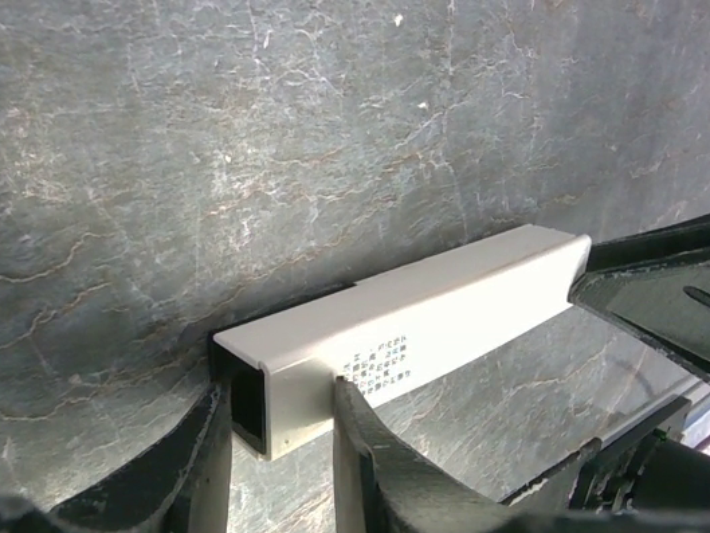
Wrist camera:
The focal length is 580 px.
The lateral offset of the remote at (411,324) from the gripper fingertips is 1.4 in right.
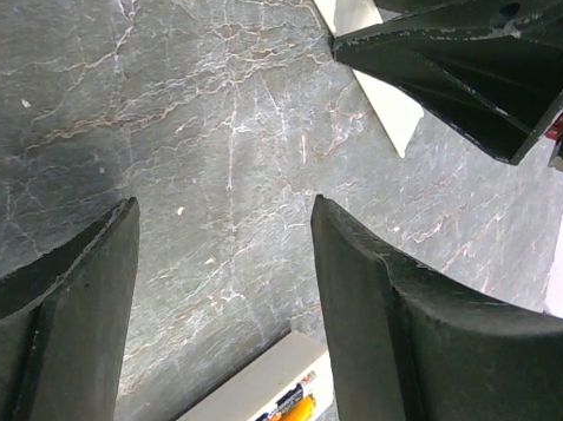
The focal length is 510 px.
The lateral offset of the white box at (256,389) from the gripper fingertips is 0.4 in right.
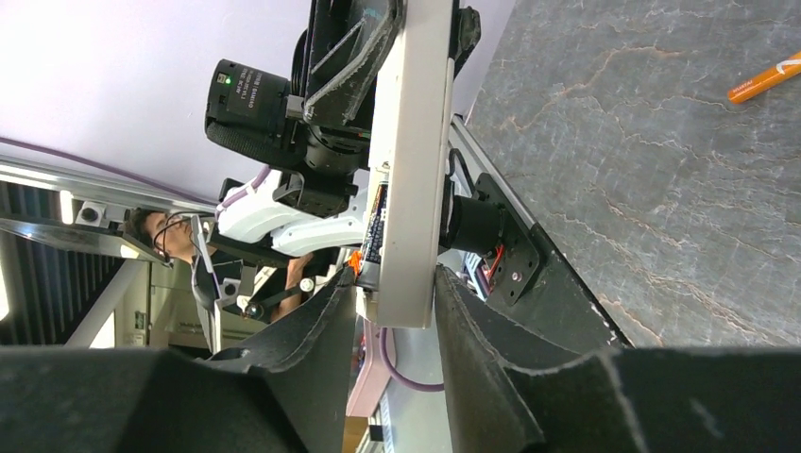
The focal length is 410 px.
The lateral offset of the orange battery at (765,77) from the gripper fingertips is 8.4 in right.
